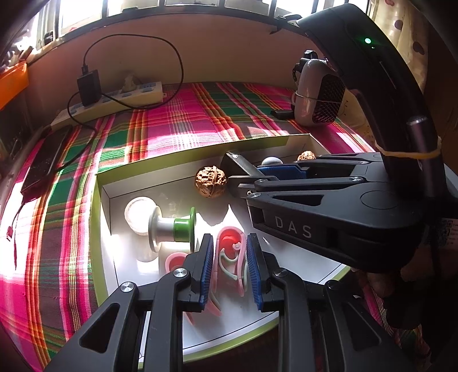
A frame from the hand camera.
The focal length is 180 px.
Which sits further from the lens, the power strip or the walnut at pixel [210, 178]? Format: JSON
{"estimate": "power strip"}
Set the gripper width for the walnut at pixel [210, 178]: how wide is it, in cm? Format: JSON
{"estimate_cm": 2.7}
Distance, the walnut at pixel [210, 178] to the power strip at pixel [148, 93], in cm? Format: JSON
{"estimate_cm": 24.5}
